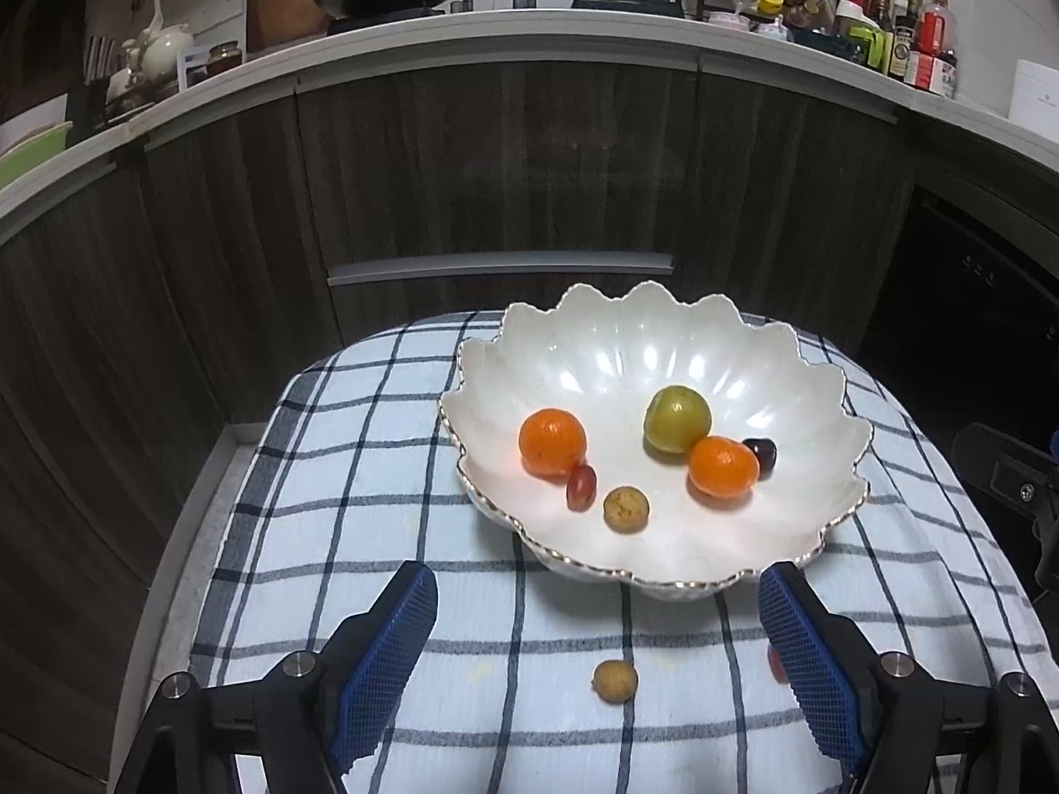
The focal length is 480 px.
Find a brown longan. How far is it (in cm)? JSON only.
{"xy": [625, 508], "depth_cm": 28.3}
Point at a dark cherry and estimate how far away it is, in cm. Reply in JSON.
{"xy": [762, 453], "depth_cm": 32.0}
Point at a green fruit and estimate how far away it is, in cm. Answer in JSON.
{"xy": [676, 418], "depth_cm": 31.4}
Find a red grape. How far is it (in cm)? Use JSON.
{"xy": [582, 488], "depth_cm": 29.8}
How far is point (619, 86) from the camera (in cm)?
52.9
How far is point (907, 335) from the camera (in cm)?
68.9
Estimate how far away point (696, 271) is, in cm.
75.1
